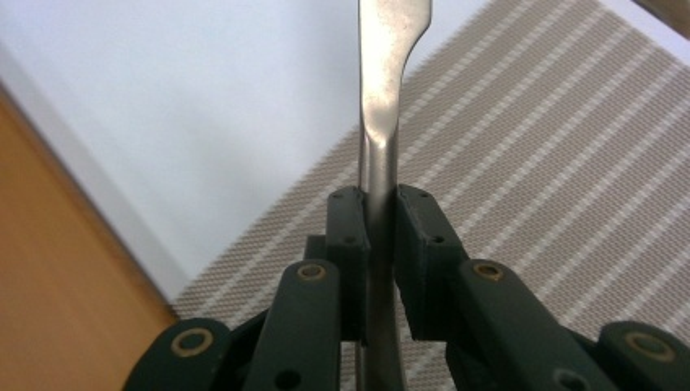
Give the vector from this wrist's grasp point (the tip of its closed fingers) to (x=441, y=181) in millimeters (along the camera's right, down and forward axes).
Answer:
(32, -12, 36)

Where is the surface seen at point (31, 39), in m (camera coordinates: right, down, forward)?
(-0.161, -0.080, 0.181)

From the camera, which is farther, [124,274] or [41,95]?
[41,95]

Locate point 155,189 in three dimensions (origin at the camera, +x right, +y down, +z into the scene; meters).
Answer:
(-0.087, -0.002, 0.162)

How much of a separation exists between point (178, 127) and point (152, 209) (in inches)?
1.56

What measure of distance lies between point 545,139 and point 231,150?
0.137 meters

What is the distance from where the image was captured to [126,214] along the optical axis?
0.161 metres

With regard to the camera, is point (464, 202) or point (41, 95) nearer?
point (464, 202)

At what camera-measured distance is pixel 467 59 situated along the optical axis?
0.157 m

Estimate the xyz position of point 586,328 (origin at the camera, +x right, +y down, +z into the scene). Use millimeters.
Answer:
(91, 50, 132)

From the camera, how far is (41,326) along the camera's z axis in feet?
0.506

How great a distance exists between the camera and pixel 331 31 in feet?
0.546

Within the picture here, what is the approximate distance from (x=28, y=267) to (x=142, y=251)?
54mm

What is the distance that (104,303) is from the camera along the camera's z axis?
153mm

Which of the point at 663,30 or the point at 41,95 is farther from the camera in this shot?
the point at 41,95

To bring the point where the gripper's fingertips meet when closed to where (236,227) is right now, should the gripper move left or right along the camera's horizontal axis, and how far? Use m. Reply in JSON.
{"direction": "left", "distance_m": 0.056}

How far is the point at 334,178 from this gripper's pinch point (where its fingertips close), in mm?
45

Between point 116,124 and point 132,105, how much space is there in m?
0.012

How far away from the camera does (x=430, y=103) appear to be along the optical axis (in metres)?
0.155

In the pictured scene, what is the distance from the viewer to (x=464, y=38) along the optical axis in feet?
0.522

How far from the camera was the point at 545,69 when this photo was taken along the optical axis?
15.3cm

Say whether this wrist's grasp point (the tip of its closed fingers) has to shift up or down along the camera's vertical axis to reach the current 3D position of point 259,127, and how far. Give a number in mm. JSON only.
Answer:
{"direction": "up", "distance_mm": 37}

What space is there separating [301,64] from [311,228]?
0.252 ft

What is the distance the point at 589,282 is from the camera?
0.443 feet

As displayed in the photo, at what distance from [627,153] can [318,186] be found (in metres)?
0.128
